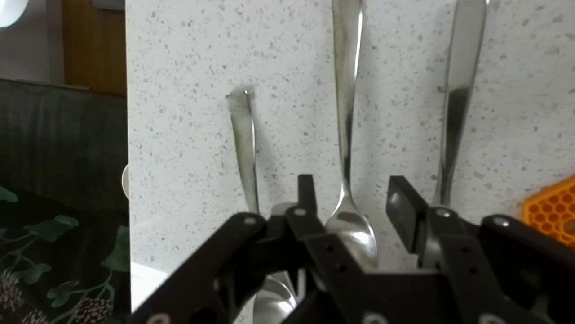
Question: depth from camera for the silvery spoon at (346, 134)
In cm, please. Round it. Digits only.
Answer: 21

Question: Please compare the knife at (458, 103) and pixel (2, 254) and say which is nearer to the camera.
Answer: knife at (458, 103)

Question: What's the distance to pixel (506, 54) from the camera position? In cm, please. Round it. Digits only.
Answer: 18

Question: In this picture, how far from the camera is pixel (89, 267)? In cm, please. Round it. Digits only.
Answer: 70

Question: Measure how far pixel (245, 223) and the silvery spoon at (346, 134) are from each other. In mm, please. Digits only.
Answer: 111

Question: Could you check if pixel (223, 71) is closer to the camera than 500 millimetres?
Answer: Yes.

